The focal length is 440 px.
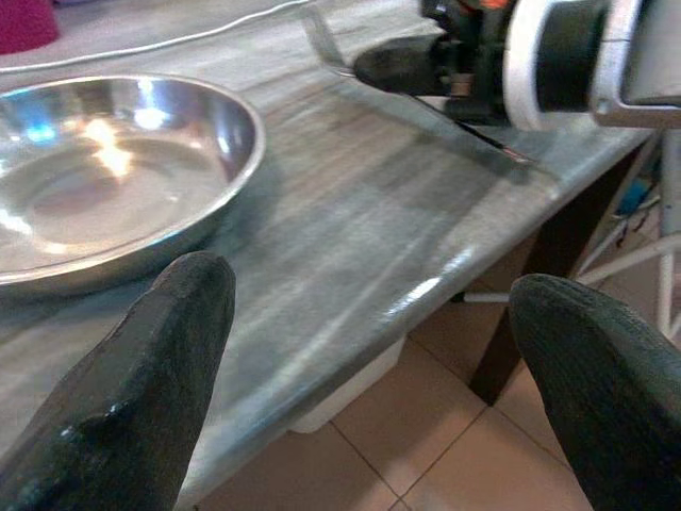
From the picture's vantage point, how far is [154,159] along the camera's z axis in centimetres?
22.3

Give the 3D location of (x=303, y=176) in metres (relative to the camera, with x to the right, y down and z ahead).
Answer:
(-0.020, -0.040, 0.223)

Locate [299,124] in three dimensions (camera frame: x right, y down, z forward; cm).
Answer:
(-2.6, -7.9, 26.3)

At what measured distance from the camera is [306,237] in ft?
0.62

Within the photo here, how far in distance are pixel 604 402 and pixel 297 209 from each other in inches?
6.13

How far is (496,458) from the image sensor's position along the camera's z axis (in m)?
0.82

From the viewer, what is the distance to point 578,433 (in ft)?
0.25

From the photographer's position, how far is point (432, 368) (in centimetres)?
95.1

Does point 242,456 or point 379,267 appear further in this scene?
point 379,267

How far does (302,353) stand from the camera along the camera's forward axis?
14.8cm

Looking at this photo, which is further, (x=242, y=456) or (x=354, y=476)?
(x=354, y=476)

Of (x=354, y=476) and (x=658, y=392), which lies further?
(x=354, y=476)

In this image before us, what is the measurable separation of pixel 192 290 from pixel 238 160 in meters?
0.14

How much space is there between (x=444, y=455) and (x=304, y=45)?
2.486 ft

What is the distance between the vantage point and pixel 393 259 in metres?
0.18

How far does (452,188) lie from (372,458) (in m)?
0.74

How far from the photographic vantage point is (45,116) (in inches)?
8.73

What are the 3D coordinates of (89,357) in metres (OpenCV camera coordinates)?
(-0.036, 0.015, 0.063)

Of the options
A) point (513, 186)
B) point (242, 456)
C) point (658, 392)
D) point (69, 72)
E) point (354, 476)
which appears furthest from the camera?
point (354, 476)

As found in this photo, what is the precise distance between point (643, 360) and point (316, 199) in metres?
0.16

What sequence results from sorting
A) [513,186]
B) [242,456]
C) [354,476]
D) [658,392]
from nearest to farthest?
[658,392], [242,456], [513,186], [354,476]

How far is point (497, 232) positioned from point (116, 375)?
0.563 ft

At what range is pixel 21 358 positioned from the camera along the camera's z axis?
0.478 ft
